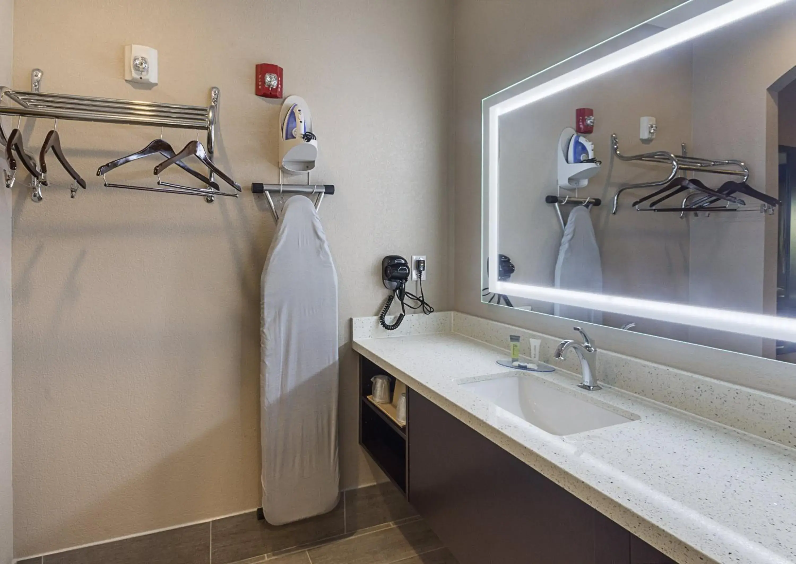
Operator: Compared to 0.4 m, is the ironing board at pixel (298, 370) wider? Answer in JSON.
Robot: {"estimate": false}
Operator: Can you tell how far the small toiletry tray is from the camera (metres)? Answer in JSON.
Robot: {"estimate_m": 1.77}
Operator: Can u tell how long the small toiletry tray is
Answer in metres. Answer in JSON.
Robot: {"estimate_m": 0.19}
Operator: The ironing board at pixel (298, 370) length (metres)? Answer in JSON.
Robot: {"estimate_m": 1.19}
